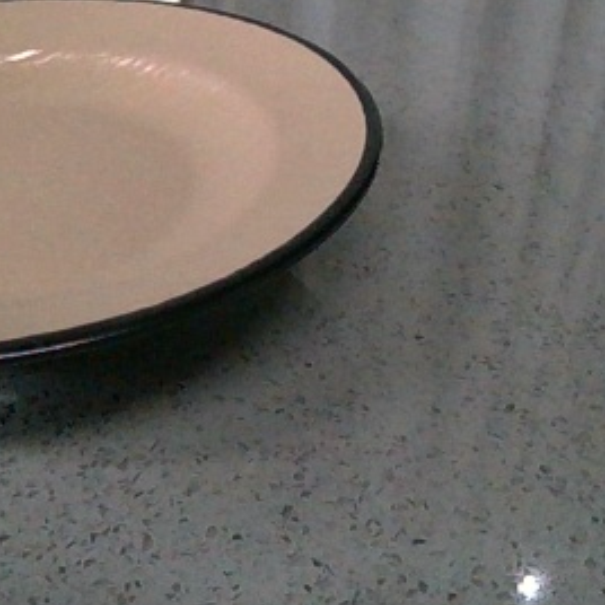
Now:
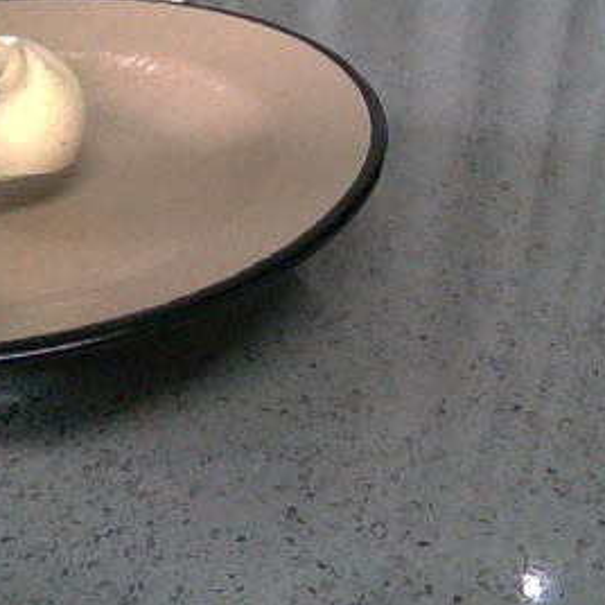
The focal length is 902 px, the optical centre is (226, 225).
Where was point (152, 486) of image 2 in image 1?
[148, 485]
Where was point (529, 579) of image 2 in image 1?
[523, 576]
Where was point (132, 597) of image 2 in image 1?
[128, 594]
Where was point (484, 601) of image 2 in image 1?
[477, 598]
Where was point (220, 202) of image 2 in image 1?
[215, 202]
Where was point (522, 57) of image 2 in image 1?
[517, 58]
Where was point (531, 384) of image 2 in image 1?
[525, 383]
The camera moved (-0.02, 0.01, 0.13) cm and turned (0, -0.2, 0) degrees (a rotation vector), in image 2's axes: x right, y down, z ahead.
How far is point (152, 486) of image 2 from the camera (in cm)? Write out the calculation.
Same point in image 1: (148, 485)
Lens distortion: small
Without the rotation = (148, 485) rotated by (0, 0.2, 0) degrees = (151, 485)
Parallax in x = 151 − 152 = -1 px, too small to triangulate
Estimated depth ≈ 20.2 cm
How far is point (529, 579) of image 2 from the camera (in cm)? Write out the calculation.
Same point in image 1: (523, 576)
Lens distortion: small
Without the rotation = (523, 576) rotated by (0, 0.2, 0) degrees = (526, 576)
Parallax in x = 526 − 529 = -3 px, too small to triangulate
Estimated depth ≈ 18.2 cm
